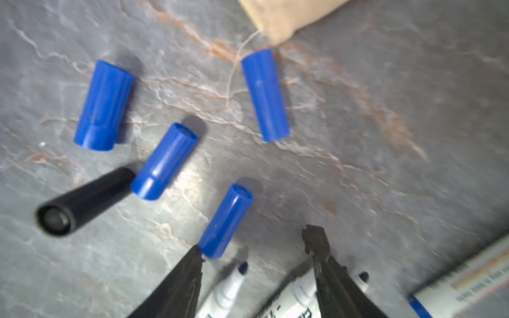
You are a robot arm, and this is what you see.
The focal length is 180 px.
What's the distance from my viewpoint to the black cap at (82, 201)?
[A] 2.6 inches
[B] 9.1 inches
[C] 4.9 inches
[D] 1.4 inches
[A]
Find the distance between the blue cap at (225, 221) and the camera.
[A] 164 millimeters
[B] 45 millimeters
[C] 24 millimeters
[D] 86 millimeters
[D]
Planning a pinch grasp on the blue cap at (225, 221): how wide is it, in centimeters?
1.3 centimeters
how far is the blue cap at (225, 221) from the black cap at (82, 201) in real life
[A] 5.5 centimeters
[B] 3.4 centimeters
[A]
